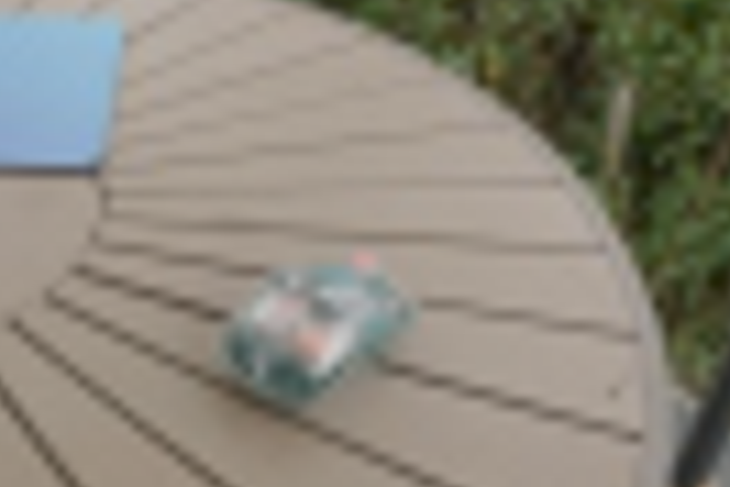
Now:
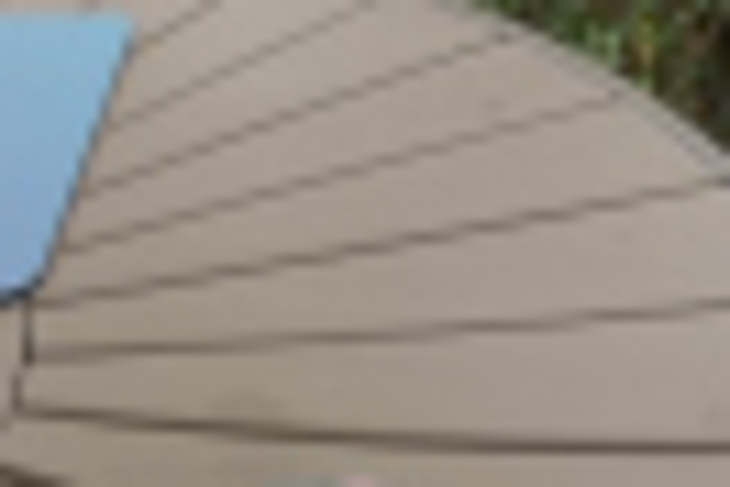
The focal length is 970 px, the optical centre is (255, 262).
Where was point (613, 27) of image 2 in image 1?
[467, 48]
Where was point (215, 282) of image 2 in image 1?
[202, 165]
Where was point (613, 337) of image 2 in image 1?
[427, 196]
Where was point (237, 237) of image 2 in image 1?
[211, 145]
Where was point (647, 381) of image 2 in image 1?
[445, 216]
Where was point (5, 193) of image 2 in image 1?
[69, 118]
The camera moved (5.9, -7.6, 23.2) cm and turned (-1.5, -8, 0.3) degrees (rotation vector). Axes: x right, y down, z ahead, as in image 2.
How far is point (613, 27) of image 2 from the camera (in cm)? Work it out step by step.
Same point in image 1: (467, 48)
Lens distortion: too large to triangulate
Depth: about 167.9 cm
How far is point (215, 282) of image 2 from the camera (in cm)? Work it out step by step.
Same point in image 1: (202, 165)
Lens distortion: small
Without the rotation = (202, 165) rotated by (1.5, 8, -0.3) degrees = (337, 139)
Disparity in y = 139 - 282 = -143 px
Pixels from centre = 139 - 262 = -123 px
Depth = (focal length * move down - pixels from centre * move ahead) / disparity = (970 * (-7.6) - (-123) * 23.2) / (-143) = (-7372 - (-2853.6)) / (-143) = -4518.4 / (-143) = 31.6 cm
